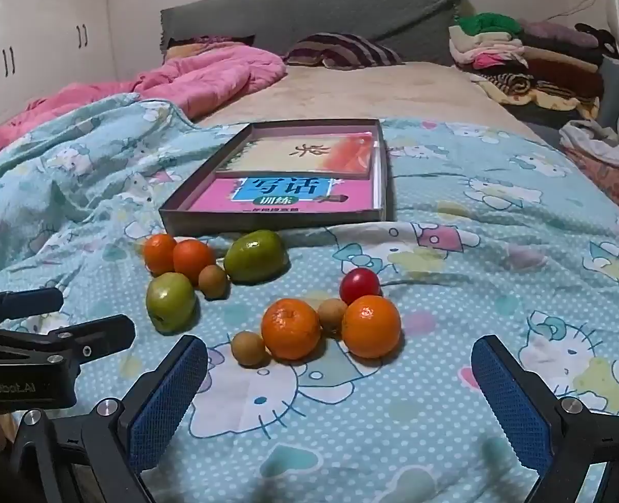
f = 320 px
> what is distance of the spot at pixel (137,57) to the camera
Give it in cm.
~214.7 cm.
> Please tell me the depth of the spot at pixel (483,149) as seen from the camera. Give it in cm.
~44.0 cm.
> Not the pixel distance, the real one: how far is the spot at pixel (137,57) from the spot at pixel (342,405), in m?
~3.123 m.
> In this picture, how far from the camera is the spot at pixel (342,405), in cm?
~16.6 cm.
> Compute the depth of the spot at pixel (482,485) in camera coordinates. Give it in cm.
~11.0 cm.
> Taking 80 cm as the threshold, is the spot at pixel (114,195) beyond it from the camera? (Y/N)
N.
